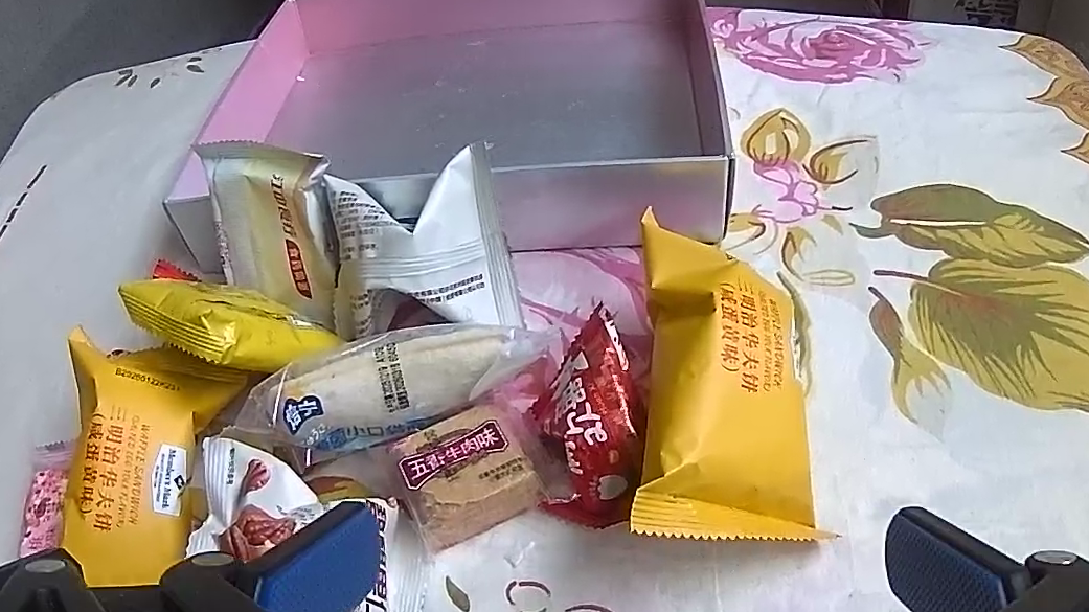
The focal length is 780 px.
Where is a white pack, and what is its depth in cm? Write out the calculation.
Pixel: (449, 259)
Opposite edges: (338, 247), (503, 234)
Size in pixels = sqrt((503 - 338)^2 + (247 - 234)^2) = 166 px
Actual size: about 6.2 cm
Depth = focal length * actual size / size in pixels = 780 * 6.2 / 166 = 29.1 cm
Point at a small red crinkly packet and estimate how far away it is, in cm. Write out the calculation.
Pixel: (594, 410)
Opposite edges: (577, 337), (602, 527)
Size in pixels = sqrt((602 - 577)^2 + (527 - 337)^2) = 192 px
Actual size: about 6.5 cm
Depth = focal length * actual size / size in pixels = 780 * 6.5 / 192 = 26.4 cm
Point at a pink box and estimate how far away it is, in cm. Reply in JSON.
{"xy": [583, 66], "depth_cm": 42.0}
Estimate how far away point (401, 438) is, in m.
0.25
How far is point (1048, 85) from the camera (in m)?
0.42
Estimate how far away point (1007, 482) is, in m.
0.26
